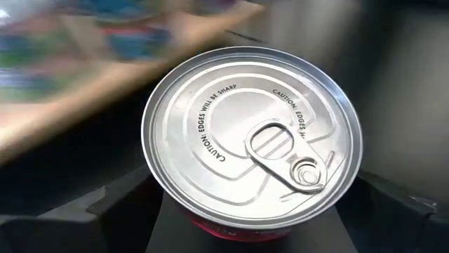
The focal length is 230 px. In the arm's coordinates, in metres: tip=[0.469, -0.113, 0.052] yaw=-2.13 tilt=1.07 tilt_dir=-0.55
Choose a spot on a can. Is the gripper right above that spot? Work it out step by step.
Can: at (253, 137)
Going straight down, the gripper lands at: (247, 168)
Offset right in the picture ~ 0.001 m
Offset up in the picture ~ -0.003 m
Picture right, in the arm's axes = (cos(yaw), sin(yaw)) = (cos(-2.13), sin(-2.13)) = (-0.531, -0.848)
Picture up, in the arm's axes = (-sin(yaw), cos(yaw)) = (0.848, -0.531)
Move = offset right * picture right + offset up * picture up = 0.001 * (-0.531, -0.848) + (-0.003) * (0.848, -0.531) = (-0.003, 0.001) m
Target = tip + move = (0.469, -0.113) + (-0.003, 0.001) = (0.466, -0.112) m
Distance to move = sqrt((-0.003)**2 + 0.001**2) = 0.003 m
Lined up (within 0.02 m)? 0.003 < 0.02, so yes
